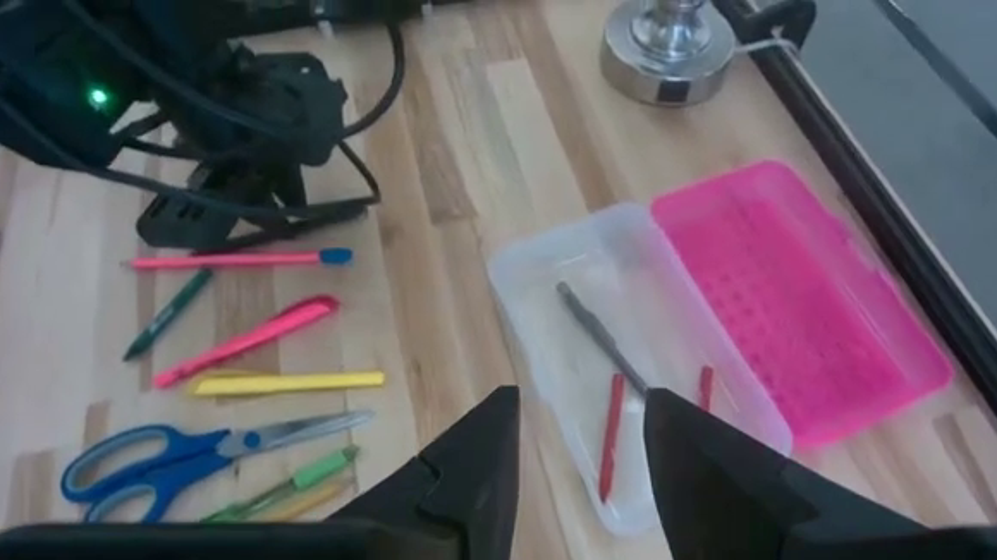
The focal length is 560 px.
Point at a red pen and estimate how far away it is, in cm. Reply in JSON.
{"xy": [313, 308], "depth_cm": 42.0}
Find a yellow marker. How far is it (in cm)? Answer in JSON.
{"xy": [217, 385], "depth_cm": 39.1}
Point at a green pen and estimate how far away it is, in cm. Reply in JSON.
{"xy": [145, 340], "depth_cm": 41.1}
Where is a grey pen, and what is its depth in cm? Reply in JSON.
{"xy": [588, 320], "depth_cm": 42.4}
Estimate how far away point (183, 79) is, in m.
0.309
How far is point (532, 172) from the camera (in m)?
0.498
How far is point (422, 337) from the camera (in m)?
0.422
